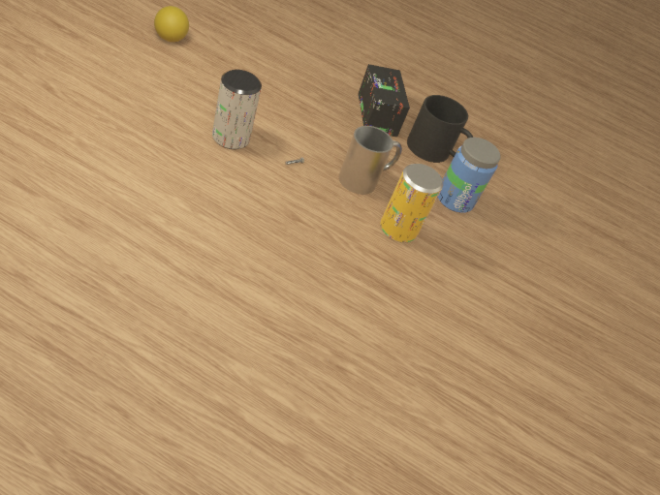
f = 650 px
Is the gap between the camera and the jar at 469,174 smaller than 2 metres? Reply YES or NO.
YES

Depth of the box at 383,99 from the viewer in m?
Approximately 1.215 metres

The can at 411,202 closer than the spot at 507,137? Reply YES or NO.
YES

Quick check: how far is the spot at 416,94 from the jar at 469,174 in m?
Approximately 0.365 metres

